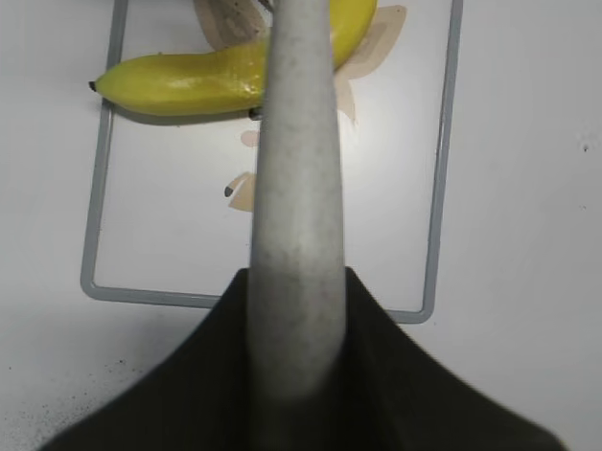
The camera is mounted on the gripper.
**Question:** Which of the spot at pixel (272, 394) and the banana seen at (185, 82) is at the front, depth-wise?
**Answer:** the spot at pixel (272, 394)

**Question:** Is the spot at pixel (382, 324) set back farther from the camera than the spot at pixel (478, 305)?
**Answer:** no

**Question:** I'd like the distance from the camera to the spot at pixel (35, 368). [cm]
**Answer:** about 28.9 cm

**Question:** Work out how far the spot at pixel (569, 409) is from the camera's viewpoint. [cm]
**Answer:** about 32.1 cm

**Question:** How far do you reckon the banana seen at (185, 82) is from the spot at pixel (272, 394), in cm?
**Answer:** about 21.3 cm

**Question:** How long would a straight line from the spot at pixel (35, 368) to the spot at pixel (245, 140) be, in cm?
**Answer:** about 18.7 cm

